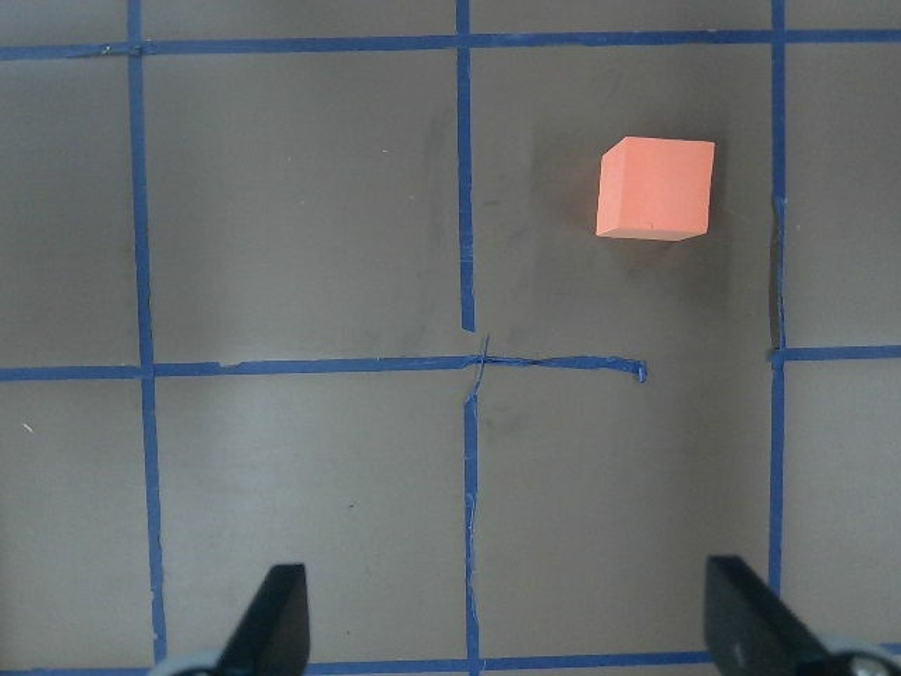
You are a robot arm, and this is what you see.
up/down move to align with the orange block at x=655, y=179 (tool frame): up by 5.3 inches
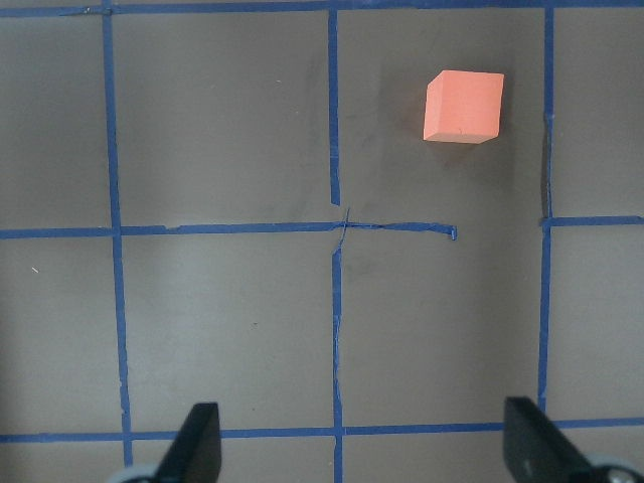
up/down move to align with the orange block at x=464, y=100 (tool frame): up by 6.5 inches
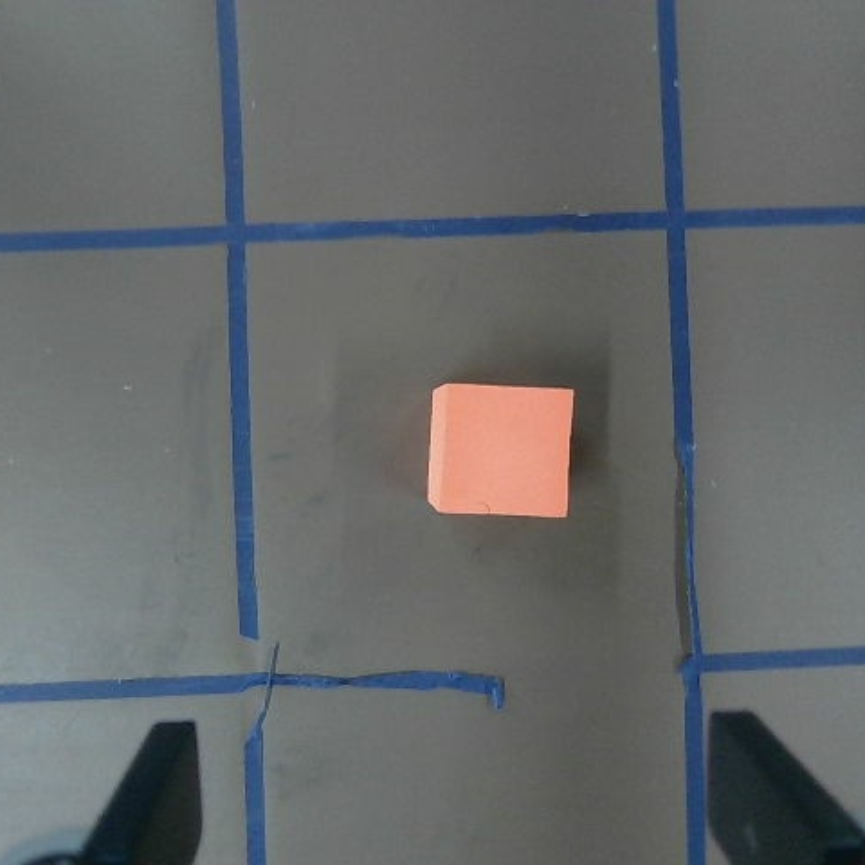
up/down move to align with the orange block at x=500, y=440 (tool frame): up by 1.3 inches
